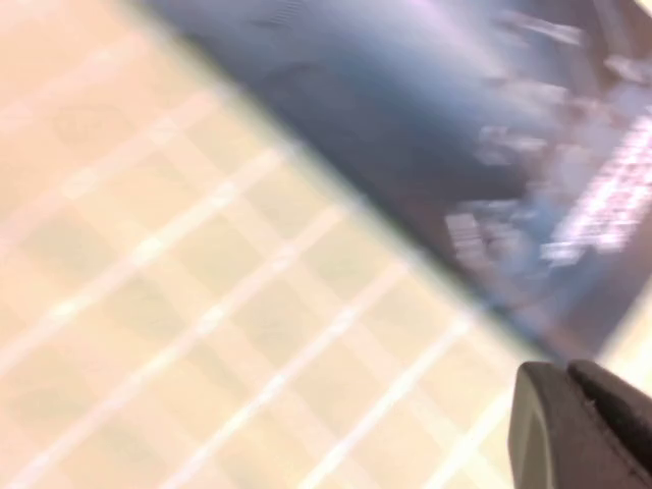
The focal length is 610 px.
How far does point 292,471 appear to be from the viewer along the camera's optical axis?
285mm

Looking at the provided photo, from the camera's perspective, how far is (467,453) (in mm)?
312

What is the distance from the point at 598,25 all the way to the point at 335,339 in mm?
296

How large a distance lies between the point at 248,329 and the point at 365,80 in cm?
16.5

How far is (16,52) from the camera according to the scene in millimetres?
315

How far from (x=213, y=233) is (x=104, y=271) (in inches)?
2.15

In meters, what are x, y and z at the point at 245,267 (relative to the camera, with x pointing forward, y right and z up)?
(0.310, -0.039, -0.007)

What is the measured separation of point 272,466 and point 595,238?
0.23m

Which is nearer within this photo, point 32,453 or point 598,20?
point 32,453

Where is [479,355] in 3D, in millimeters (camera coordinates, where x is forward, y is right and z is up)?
(326, 83, -54)

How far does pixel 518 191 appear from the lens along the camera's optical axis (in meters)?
0.37

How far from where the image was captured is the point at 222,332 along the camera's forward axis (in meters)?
0.30

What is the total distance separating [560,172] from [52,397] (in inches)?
12.06

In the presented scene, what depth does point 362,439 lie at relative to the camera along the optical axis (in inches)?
11.76

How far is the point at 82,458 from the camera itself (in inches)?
10.40

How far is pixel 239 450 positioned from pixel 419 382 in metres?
0.10

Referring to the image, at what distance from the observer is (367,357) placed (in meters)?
0.31

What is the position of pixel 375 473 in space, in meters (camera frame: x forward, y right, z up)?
(0.296, 0.026, -0.106)

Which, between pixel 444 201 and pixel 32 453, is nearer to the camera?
pixel 32 453

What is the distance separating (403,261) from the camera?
33.2 cm
